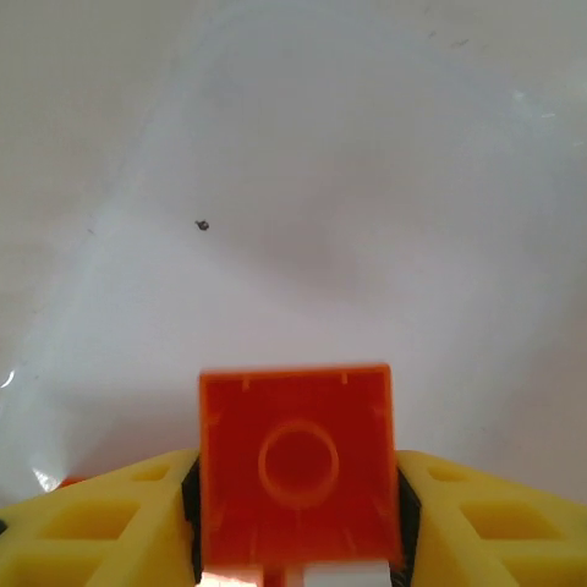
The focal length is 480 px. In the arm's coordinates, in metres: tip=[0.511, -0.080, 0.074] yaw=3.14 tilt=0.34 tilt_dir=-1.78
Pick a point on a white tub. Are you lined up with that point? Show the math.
White tub: at (310, 184)
Spot straight below the gripper: (297, 472)
Error right in the picture ≈ 0.008 m
Error up in the picture ≈ 0.061 m
Picture right, in the arm's axes = (cos(yaw), sin(yaw)) = (cos(3.14), sin(3.14)) = (-1.000, 0.002)
Picture up, in the arm's axes = (-sin(yaw), cos(yaw)) = (-0.002, -1.000)
Move = error right * picture right + error up * picture up = 0.008 * (-1.000, 0.002) + 0.061 * (-0.002, -1.000) = (-0.008, -0.061) m
Target = tip + move = (0.511, -0.080) + (-0.008, -0.061) = (0.503, -0.141) m
Length of the move = sqrt((-0.008)^2 + (-0.061)^2) = 0.062 m
Lined up (within 0.02 m)? 0.062 >= 0.02, so no
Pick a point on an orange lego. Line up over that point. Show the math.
Orange lego: at (297, 459)
Spot straight below the gripper: (297, 472)
Error right in the picture ≈ 0.000 m
Error up in the picture ≈ 0.011 m
Picture right, in the arm's axes = (cos(yaw), sin(yaw)) = (cos(3.14), sin(3.14)) = (-1.000, 0.002)
Picture up, in the arm's axes = (-sin(yaw), cos(yaw)) = (-0.002, -1.000)
Move = error right * picture right + error up * picture up = 0.000 * (-1.000, 0.002) + 0.011 * (-0.002, -1.000) = (0.000, -0.011) m
Target = tip + move = (0.511, -0.080) + (0.000, -0.011) = (0.511, -0.091) m
Length of the move = sqrt(0.000^2 + (-0.011)^2) = 0.011 m
Lined up to begin with (within 0.02 m)? 0.011 < 0.02, so yes
